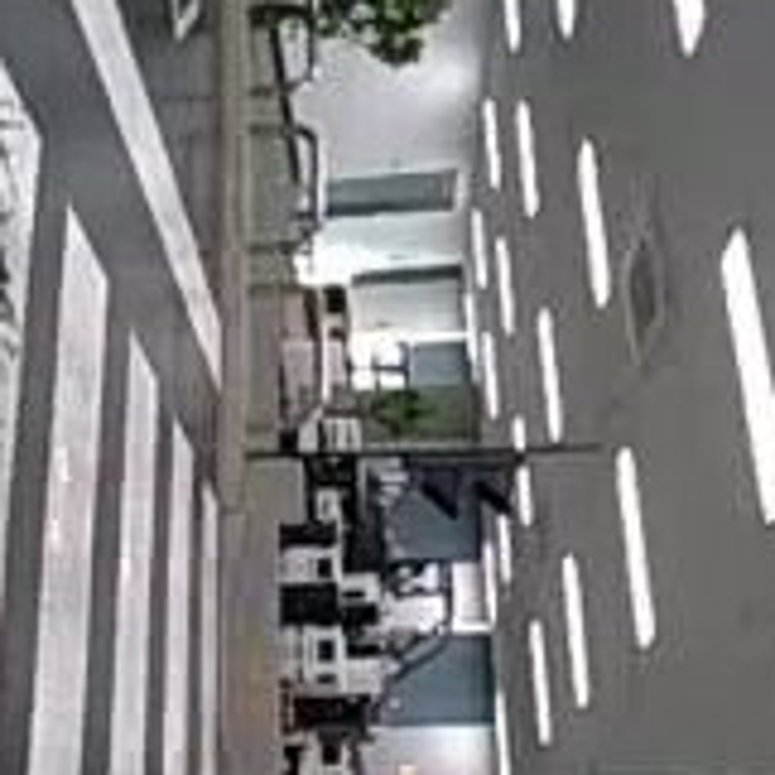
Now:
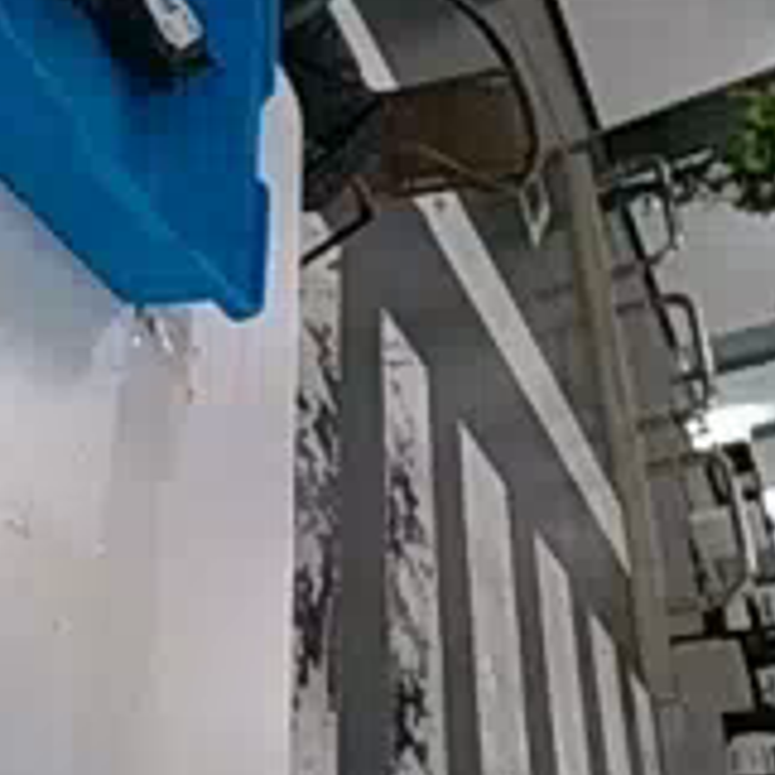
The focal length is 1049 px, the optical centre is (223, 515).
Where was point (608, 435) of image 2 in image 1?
[220, 253]
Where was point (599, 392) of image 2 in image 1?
[218, 208]
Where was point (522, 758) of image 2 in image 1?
[86, 547]
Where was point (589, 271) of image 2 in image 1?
[228, 84]
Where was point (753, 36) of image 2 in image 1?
out of view
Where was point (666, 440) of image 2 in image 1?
[272, 267]
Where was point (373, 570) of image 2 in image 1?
out of view
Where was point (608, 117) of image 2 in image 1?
out of view
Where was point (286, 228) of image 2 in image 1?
out of view
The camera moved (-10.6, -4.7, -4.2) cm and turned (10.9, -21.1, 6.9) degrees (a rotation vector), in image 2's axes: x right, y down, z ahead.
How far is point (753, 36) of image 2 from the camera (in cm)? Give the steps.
In image 1: out of view, so can't triangulate
Estimated depth ~ 813.1 cm
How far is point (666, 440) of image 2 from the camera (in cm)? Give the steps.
In image 1: (272, 267)
Lens distortion: small
Without the rotation = (272, 267) rotated by (-10.9, 21.1, -6.9) degrees = (657, 432)
Shift in x = 657 - 666 = -9 px, too small to triangulate
Estimated depth ~ 783.6 cm
